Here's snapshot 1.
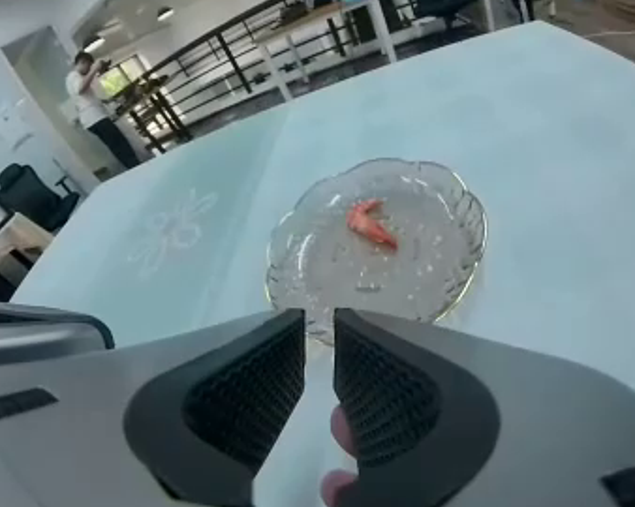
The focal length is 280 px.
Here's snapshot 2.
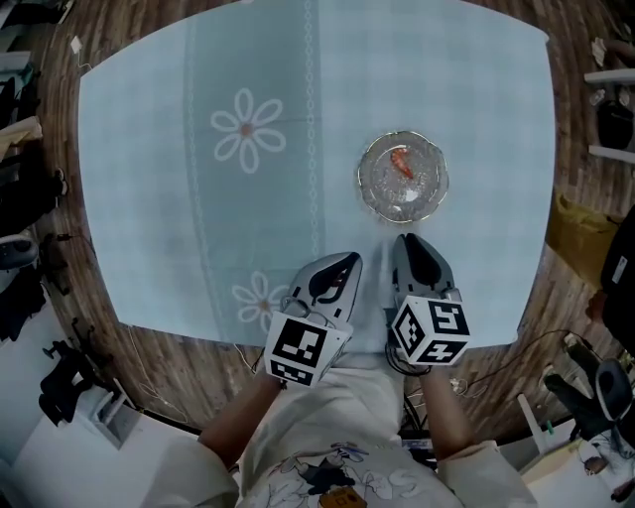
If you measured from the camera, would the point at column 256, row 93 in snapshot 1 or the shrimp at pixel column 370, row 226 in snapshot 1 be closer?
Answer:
The shrimp at pixel column 370, row 226 in snapshot 1
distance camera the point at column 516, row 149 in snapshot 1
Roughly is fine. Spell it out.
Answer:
Twenty centimetres
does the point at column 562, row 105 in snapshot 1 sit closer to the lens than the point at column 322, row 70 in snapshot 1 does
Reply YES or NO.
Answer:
YES
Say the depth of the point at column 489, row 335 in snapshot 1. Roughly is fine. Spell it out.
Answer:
Fifteen centimetres
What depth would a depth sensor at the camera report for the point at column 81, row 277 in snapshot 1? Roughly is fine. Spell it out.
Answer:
Forty-one centimetres
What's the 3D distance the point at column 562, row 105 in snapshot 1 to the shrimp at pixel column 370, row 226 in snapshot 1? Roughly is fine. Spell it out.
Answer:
Twenty-three centimetres
